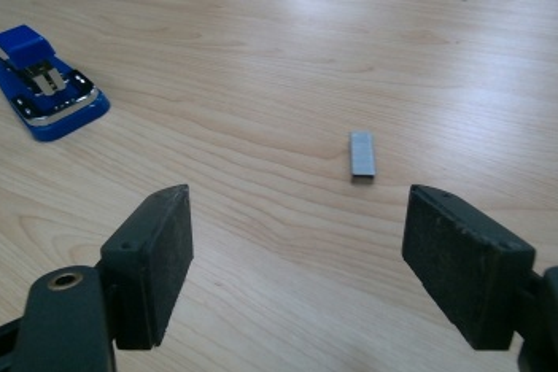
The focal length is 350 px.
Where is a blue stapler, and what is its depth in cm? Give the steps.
Location: (58, 100)
Endpoints: (10, 102), (64, 63)
Apparent size = √((64 − 10)² + (102 − 63)²) = 67 px
Actual size ≈ 4.9 cm
Depth = focal length × actual size ÷ apparent size = 350 × 4.9 ÷ 67 = 25.6 cm
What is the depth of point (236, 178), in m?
0.206
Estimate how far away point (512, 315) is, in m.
0.069
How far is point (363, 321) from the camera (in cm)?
14.7
